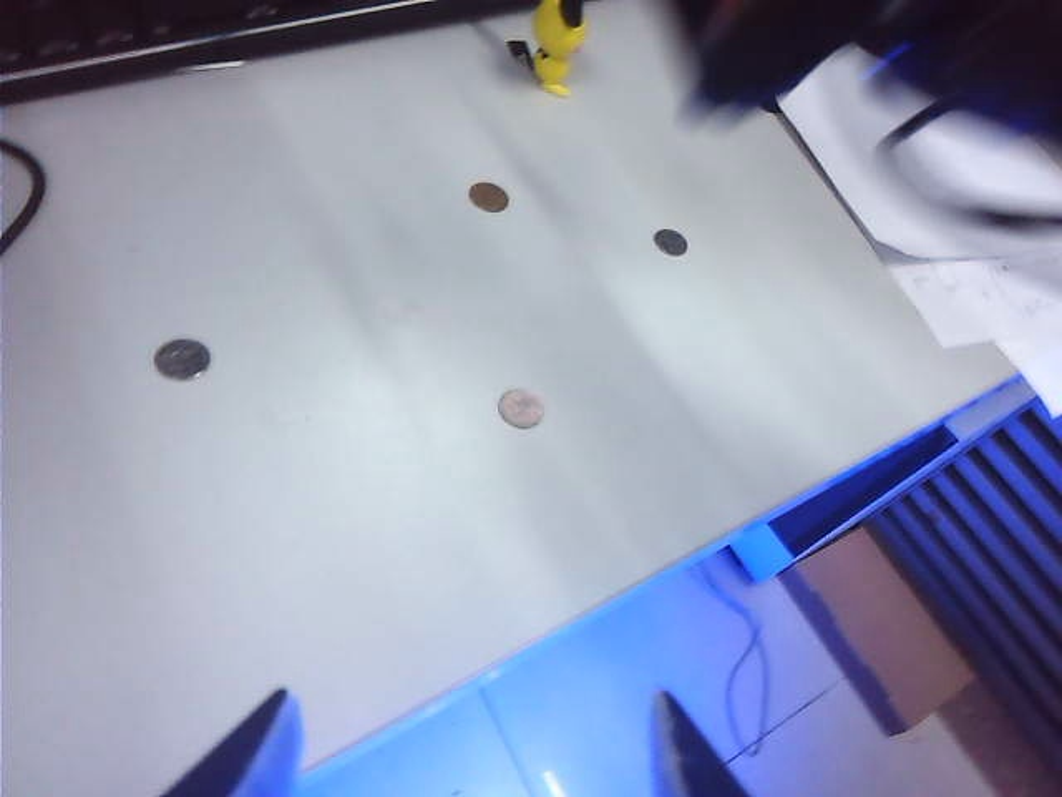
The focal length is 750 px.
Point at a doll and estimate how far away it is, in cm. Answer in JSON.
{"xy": [556, 40], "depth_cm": 42.0}
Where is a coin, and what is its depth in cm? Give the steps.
Pixel: (485, 198)
Endpoints: (468, 193), (509, 201)
Apparent span = sqrt((509 - 468)**2 + (201 - 193)**2) = 42 px
Actual span ~ 2.1 cm
Distance from the camera = focal length * actual span / apparent span = 750 * 2.1 / 42 = 37.5 cm
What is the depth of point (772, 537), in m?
1.088
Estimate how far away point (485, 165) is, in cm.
39.6
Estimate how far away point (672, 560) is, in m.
0.295
